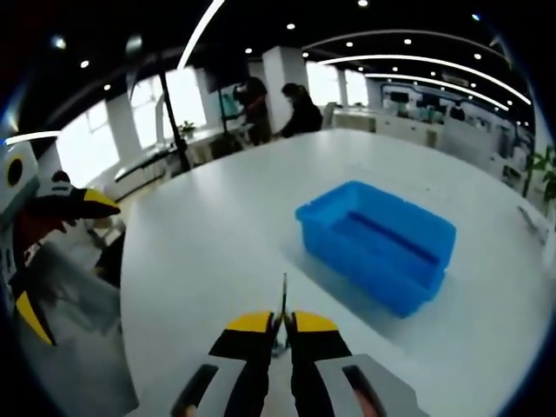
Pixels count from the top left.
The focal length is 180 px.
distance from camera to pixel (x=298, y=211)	21 cm
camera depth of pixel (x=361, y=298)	16 cm
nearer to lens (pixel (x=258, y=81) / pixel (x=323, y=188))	Pixel (x=323, y=188)
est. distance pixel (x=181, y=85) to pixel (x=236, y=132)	244 cm
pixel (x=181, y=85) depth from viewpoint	257 cm
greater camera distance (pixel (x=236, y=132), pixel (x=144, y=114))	Pixel (x=144, y=114)
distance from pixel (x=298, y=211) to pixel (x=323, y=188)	18 cm
